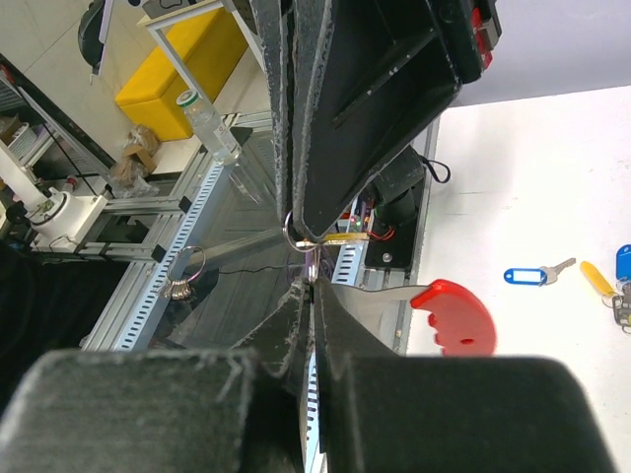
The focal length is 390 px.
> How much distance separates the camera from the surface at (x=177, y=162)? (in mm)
2459 mm
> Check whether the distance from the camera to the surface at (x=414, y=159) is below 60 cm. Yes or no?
yes
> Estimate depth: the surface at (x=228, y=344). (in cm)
62.1 cm
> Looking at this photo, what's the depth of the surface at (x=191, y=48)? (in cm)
241.3 cm
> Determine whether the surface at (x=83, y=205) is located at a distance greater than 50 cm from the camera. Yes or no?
yes
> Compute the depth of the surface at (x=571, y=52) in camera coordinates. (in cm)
63.0 cm
